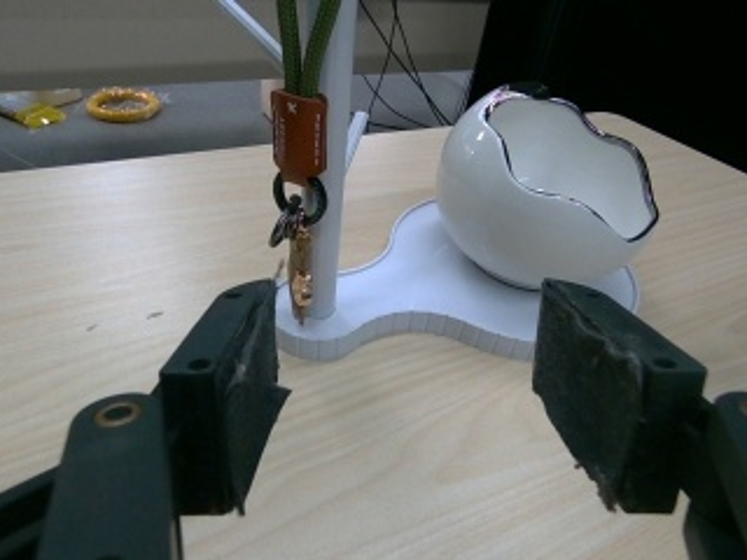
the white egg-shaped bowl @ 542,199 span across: 12.5 cm
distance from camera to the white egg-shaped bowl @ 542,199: 25.5 cm
